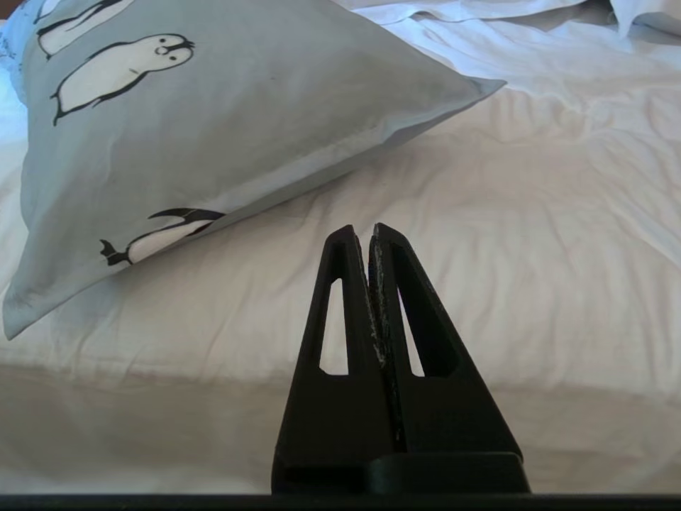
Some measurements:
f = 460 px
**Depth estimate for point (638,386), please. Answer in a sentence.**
Point (638,386) lies at roughly 31.9 cm from the camera.

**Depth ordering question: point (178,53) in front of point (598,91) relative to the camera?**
Yes.

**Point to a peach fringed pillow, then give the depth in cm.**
There isn't a peach fringed pillow in this view.

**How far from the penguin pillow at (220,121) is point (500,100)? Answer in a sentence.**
The distance separating point (500,100) and the penguin pillow at (220,121) is roughly 39.5 cm.

